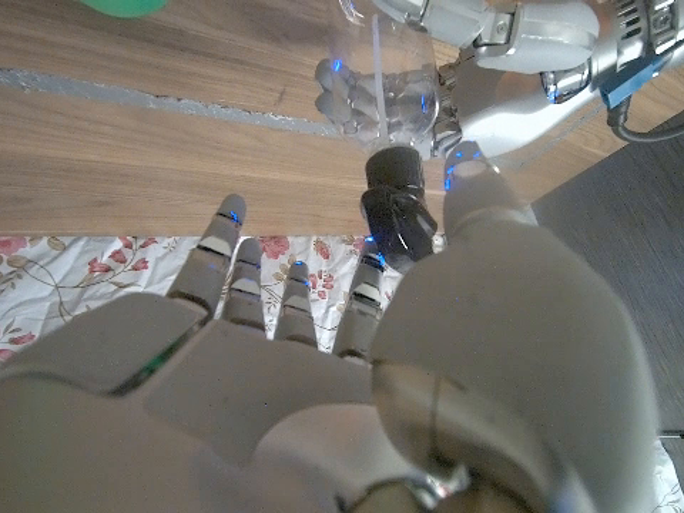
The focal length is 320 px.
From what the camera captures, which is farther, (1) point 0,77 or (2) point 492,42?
(1) point 0,77

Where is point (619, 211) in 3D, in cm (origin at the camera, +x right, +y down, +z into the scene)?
(134.5, -19.8, 155.6)

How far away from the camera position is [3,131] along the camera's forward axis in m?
0.29

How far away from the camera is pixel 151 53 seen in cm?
26.6

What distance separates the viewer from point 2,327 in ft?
1.27

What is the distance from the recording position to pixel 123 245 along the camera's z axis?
482 mm

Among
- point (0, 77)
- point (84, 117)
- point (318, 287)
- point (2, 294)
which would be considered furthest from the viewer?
point (318, 287)

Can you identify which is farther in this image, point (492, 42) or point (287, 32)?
point (287, 32)

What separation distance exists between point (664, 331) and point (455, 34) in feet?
6.28

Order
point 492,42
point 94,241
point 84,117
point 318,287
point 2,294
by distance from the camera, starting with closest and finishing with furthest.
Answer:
point 492,42 → point 84,117 → point 2,294 → point 94,241 → point 318,287

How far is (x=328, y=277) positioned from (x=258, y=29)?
402 mm

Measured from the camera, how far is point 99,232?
46.1cm

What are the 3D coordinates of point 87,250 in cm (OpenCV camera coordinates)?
(-36.6, -0.8, 46.0)

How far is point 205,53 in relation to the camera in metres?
0.28

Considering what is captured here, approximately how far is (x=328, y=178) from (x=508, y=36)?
0.34m

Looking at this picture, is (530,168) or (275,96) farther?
(530,168)

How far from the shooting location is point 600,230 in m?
1.61

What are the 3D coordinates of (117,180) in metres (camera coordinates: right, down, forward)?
(-0.265, -0.083, 0.380)

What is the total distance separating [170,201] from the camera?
1.437 feet

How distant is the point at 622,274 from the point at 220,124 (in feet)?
6.28

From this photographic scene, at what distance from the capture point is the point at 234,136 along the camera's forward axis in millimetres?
366

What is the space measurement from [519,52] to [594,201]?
190.2 centimetres

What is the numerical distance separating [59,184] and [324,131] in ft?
1.01
